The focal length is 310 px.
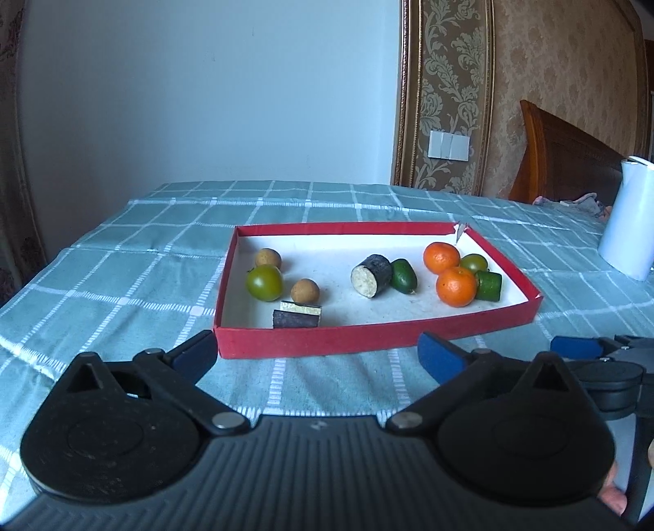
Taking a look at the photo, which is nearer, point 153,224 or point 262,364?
point 262,364

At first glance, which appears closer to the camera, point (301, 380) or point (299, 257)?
point (301, 380)

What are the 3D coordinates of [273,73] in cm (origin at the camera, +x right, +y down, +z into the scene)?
(-12.6, -51.4, 73.0)

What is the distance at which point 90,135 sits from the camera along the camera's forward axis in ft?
2.159

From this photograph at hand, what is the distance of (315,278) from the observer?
1.039 feet

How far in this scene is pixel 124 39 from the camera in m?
0.561

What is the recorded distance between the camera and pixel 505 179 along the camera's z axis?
1.061 m

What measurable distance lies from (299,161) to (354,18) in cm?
48.8

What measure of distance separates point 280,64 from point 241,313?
74.9 centimetres

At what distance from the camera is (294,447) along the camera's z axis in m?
0.052

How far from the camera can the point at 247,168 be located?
2.760 ft

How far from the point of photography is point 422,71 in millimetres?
745

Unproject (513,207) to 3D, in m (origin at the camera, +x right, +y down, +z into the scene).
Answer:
(0.473, -0.124, 0.622)

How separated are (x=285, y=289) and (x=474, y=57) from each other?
1002 mm

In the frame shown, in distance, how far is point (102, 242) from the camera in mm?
380

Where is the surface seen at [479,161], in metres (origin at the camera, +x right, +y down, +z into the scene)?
(0.572, -0.342, 0.935)

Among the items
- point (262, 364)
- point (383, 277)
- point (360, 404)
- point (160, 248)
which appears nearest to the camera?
point (360, 404)

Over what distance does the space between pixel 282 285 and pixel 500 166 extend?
1.140 metres

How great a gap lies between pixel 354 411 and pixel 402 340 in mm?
73

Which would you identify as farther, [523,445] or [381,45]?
[381,45]

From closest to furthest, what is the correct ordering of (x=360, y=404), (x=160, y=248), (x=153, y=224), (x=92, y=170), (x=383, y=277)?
(x=360, y=404) → (x=383, y=277) → (x=160, y=248) → (x=153, y=224) → (x=92, y=170)

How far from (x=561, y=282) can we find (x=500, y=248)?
0.116 meters

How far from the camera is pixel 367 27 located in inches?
28.01
